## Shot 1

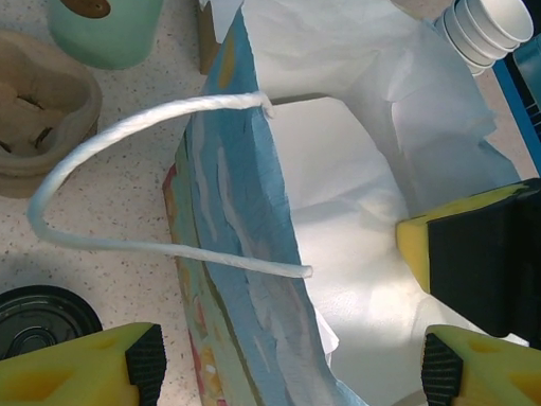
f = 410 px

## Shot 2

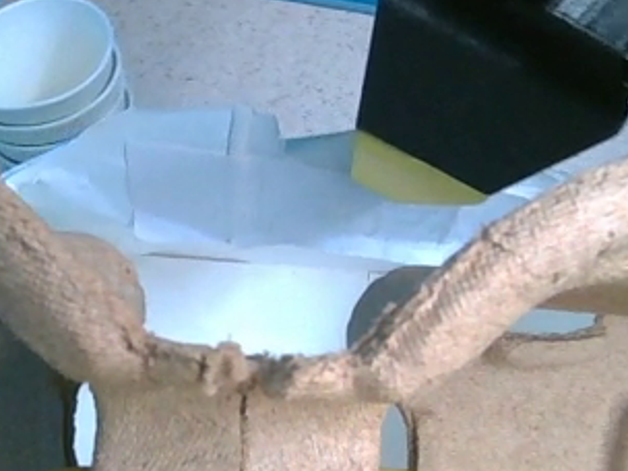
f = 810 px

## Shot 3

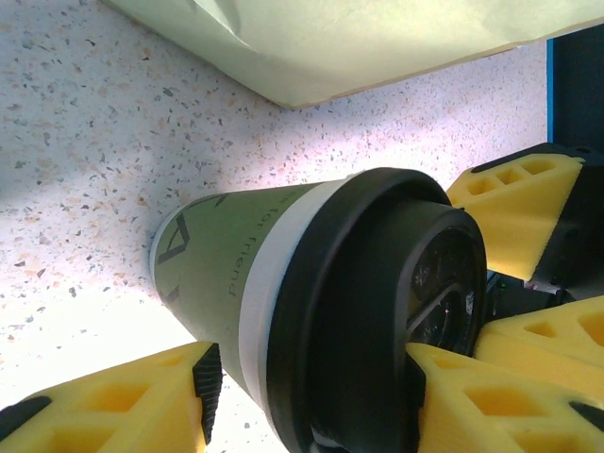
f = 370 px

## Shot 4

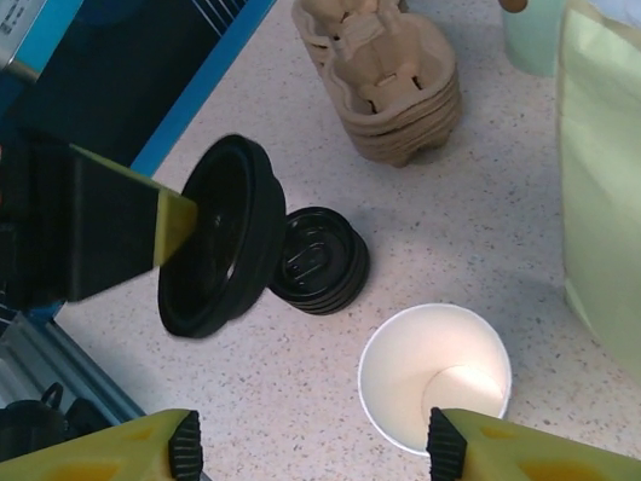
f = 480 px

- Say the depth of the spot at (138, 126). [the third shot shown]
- 6.4 inches
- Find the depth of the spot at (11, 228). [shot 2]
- 2.4 inches
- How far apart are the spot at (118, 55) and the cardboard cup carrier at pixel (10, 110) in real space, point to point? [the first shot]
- 5.0 inches
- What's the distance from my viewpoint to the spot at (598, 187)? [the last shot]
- 7.7 inches
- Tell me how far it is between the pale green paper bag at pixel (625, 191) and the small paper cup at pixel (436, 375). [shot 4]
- 9.0 inches
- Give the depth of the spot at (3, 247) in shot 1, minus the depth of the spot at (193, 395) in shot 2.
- 10.8 inches
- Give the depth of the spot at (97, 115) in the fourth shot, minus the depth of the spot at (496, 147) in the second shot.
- 18.8 inches
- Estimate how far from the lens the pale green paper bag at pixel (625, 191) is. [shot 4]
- 7.1 inches
